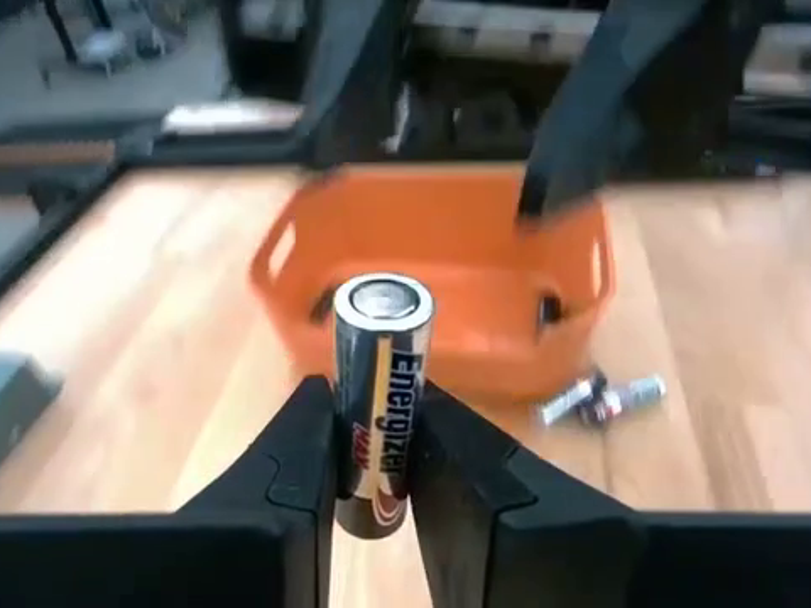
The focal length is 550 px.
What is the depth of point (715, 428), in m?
0.289
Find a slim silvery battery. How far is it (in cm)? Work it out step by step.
Position in the image: (384, 306)
Edges: (337, 406), (416, 406)
Size in pixels = 416 - 337 = 79 px
Real size ≈ 1.2 cm
Depth = focal length × real size / size in pixels = 550 × 1.2 / 79 = 8.4 cm
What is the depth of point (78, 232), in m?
0.558
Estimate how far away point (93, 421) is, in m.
0.366
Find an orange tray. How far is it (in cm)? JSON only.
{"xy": [411, 220], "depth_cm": 39.7}
